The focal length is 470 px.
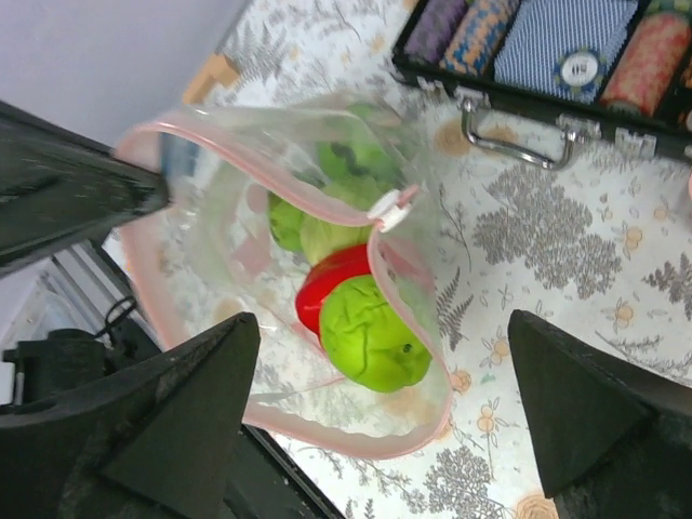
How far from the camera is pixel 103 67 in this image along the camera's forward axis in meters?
0.64

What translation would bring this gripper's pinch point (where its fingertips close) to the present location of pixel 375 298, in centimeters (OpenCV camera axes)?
(0.5, 0.1, 10.5)

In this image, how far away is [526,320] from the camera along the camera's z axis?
131 mm

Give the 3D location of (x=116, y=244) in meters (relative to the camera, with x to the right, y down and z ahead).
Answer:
(-0.310, -0.020, 0.659)

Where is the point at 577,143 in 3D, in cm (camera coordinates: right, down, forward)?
(19.3, -9.7, 37.3)

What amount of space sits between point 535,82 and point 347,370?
11.31 inches

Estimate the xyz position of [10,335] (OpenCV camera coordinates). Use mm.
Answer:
(-495, 113, 728)

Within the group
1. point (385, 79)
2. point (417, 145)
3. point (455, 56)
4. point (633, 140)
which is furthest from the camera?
point (385, 79)

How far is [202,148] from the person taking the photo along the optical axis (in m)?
0.19

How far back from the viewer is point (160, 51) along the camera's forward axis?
680mm

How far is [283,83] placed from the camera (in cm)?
56.6

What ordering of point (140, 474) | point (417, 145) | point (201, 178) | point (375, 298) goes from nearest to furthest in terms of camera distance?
point (140, 474) → point (201, 178) → point (375, 298) → point (417, 145)

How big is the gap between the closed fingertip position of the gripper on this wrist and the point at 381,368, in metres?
0.10

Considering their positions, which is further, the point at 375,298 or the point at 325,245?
the point at 325,245

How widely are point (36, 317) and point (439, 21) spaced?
0.67 metres

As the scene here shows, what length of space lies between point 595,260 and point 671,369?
9.3 centimetres

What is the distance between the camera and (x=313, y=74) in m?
0.55

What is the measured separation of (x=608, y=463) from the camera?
80mm

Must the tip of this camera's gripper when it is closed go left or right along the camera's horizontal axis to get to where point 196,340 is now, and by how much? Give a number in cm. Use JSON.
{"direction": "left", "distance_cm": 4.8}

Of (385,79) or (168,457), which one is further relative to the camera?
(385,79)

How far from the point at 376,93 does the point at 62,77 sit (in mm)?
413

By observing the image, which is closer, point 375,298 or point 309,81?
point 375,298

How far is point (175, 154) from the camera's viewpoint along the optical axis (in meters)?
0.18

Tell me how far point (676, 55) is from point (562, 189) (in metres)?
0.12

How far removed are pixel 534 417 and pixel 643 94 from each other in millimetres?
300

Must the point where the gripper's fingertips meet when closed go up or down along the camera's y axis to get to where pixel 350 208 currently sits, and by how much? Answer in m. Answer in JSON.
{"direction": "up", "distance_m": 0.040}

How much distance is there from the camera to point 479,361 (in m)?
0.37
